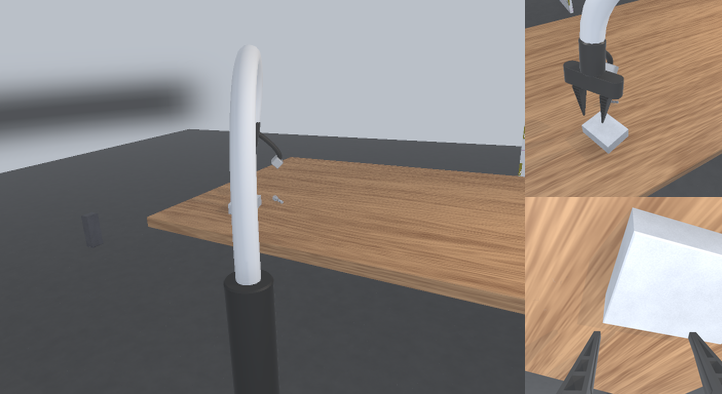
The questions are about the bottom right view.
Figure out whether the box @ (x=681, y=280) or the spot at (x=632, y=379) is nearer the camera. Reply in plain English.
Going with the box @ (x=681, y=280).

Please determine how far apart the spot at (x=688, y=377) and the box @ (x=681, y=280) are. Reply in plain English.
Just about 189mm.

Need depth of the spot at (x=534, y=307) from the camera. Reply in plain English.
It's 161mm away.

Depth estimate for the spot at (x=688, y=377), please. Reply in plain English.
Close to 249mm.

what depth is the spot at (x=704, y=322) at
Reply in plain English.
Estimated at 128mm.

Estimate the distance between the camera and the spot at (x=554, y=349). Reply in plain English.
206mm or so.

